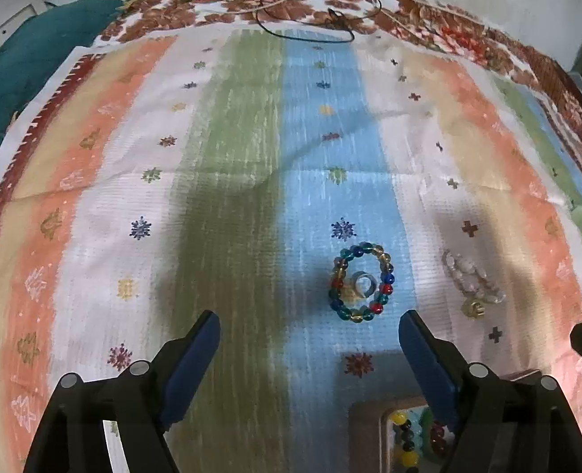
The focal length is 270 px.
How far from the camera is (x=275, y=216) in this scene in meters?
0.24

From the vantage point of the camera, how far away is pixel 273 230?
23.8 cm

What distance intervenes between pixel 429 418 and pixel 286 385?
12.0 cm

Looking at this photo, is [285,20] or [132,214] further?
[285,20]

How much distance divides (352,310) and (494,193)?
0.25 m

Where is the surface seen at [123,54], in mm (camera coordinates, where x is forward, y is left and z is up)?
(397, 357, 380)

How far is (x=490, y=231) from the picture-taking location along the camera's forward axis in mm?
249

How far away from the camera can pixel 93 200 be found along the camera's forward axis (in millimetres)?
237

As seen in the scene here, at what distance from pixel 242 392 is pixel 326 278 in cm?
11.2

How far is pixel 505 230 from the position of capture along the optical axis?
0.25 meters

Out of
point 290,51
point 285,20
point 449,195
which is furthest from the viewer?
point 285,20

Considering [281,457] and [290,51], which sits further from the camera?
[290,51]

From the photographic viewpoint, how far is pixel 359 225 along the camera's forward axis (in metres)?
0.24

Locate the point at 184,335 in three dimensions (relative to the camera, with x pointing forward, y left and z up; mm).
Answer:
(188, 82, -74)

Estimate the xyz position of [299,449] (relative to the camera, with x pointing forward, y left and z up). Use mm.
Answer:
(153, -4, -152)

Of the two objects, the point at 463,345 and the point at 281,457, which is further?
the point at 463,345

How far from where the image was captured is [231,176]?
26.1cm

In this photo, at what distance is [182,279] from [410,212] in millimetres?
219

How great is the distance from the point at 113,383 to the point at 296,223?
0.20 metres

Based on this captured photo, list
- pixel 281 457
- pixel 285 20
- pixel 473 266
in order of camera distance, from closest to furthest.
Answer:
pixel 281 457
pixel 473 266
pixel 285 20

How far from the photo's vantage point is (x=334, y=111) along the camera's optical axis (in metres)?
0.32

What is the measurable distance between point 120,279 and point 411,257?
0.853 feet

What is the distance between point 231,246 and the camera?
22.8 cm
